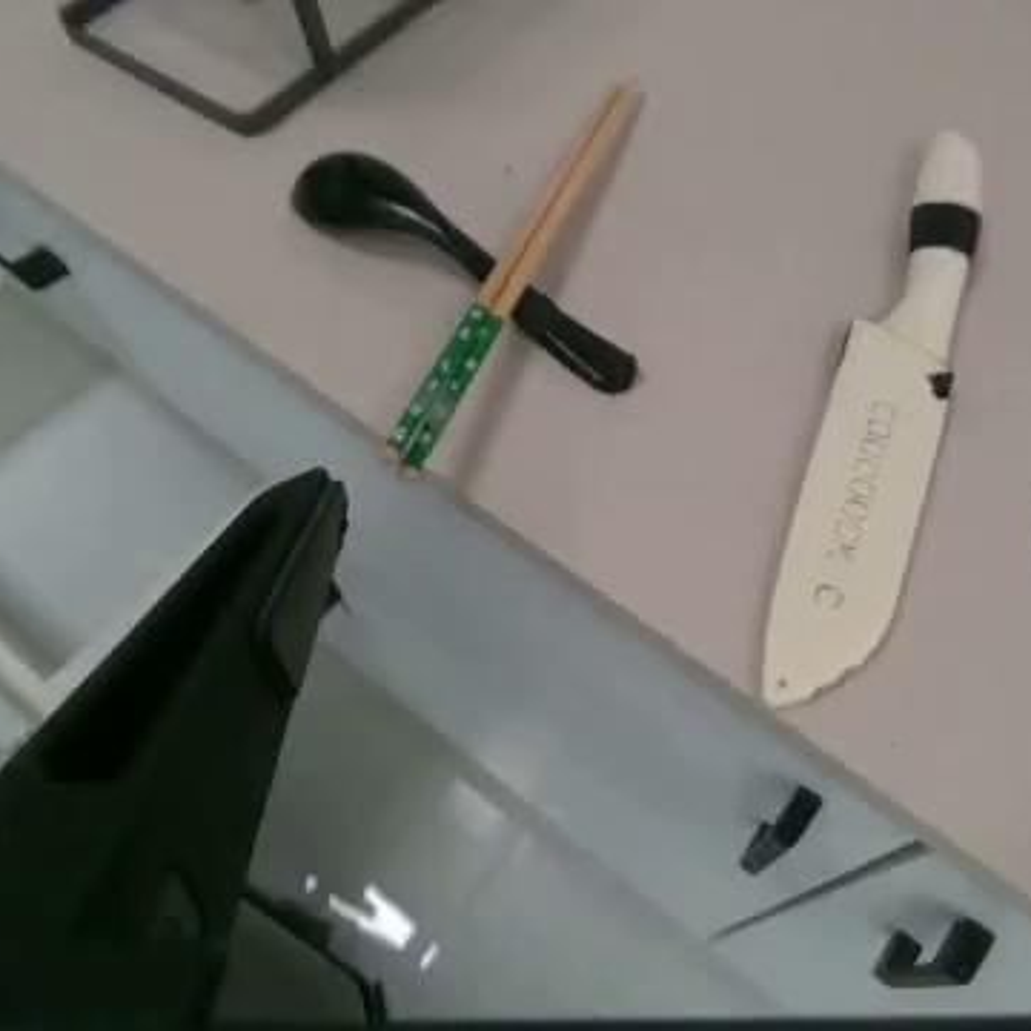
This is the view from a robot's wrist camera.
the white knife seen at column 857, row 514 width, estimated: 0.038 m
